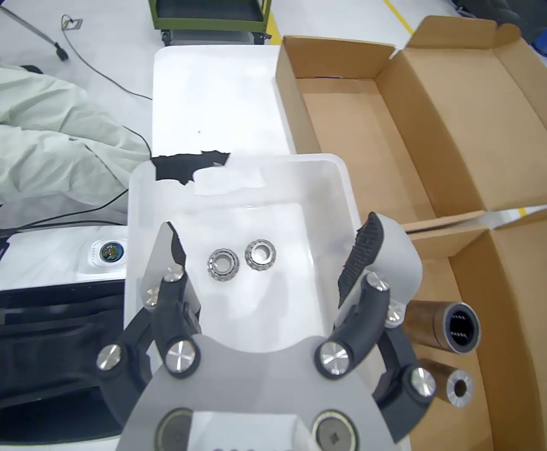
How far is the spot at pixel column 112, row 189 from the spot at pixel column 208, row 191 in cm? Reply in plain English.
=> Estimated: 42.1cm.
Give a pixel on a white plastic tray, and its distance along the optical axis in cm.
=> column 342, row 180, 19.7cm
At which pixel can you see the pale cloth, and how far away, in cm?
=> column 51, row 142, 39.9cm
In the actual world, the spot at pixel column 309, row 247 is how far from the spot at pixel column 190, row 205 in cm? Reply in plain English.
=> Around 16.4cm, point to point.
